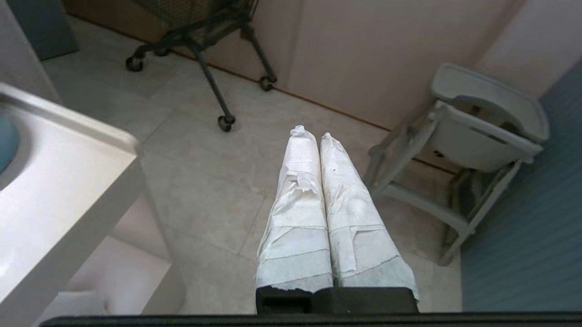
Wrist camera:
The 3D distance between the spot at (518, 187) and the spot at (469, 124) comes to forty-eight centimetres.
The camera is separated from the spot at (284, 119) by one hundred ninety centimetres.
The straight-line distance between the spot at (284, 119) and the spot at (252, 163) is forty-two centimetres.
The spot at (446, 227) sits one hundred sixty-one centimetres from the camera.
